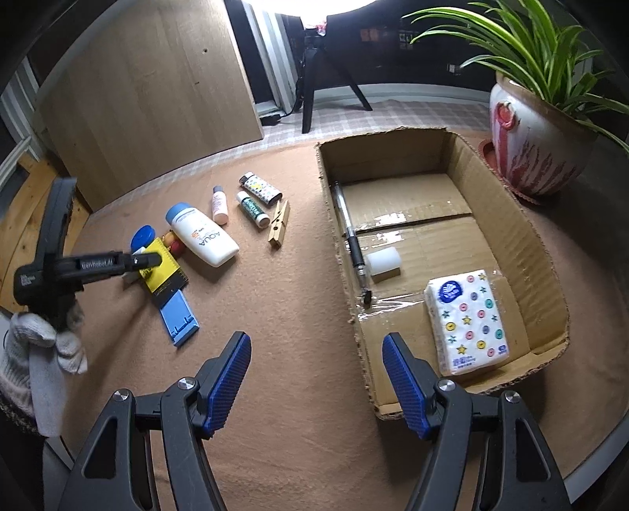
**Question:** Give the depth of the cardboard box at (511, 252) relative to the camera. No need to be exact. Tell me briefly.
**Answer:** Roughly 7in.

**Question:** How far is the surface at (287, 411) from me, looking through this camera? No need to be exact. Tell me briefly.
**Answer:** The camera is 7in from the surface at (287, 411).

**Question:** So how far away from us is the surface at (388, 356) in this picture? No need to be exact. Tell me briefly.
**Answer:** The camera is 4in from the surface at (388, 356).

**Question:** what's the gap in depth from the surface at (444, 407) to the surface at (332, 476)
No need to be exact. Tell me briefly.
**Answer:** Estimated 3in.

**Question:** Distance of the surface at (417, 188) from camera < 4.4in? Write 1 for yes and 0 for no.
**Answer:** 0

**Question:** Would you say the surface at (265, 309) lies more than 20in from where the camera is? Write 1 for yes and 0 for no.
**Answer:** 0

